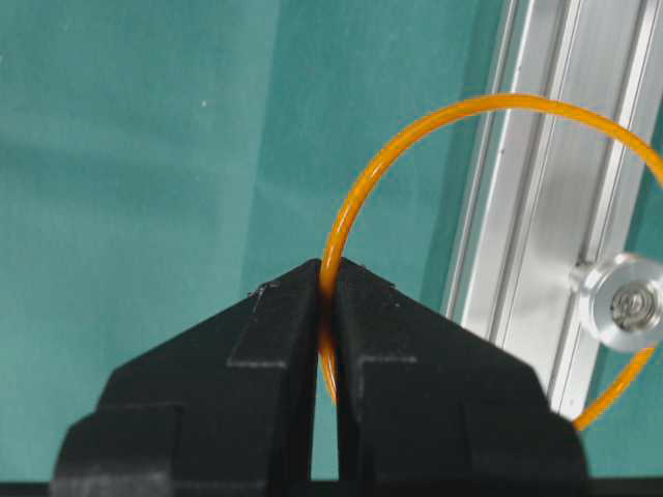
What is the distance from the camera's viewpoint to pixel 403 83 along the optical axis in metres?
0.270

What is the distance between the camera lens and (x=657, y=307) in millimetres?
232

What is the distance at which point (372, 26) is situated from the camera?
0.263 meters

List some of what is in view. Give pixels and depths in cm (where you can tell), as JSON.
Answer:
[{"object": "thin orange rubber band", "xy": [415, 126]}, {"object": "silver rail", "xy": [559, 186], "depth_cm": 25.9}, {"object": "silver shaft", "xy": [627, 302], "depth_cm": 23.3}]

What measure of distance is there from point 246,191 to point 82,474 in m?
0.214

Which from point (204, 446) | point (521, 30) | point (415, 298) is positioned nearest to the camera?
point (204, 446)

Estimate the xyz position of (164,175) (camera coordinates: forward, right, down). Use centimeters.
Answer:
(26.8, -6.5, -3.3)

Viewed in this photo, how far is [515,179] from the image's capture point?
0.257 m

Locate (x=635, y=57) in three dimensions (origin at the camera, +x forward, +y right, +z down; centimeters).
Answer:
(24.9, 11.4, -7.5)

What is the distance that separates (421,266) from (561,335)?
0.064 meters

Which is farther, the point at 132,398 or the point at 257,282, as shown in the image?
the point at 257,282

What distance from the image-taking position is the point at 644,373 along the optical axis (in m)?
0.313

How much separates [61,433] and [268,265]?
0.381 feet

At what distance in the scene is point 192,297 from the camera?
28.1 cm

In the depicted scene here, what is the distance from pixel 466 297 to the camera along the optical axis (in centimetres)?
26.7

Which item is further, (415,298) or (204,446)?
(415,298)

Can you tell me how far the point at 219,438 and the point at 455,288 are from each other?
0.733 feet

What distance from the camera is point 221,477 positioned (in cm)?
6.4
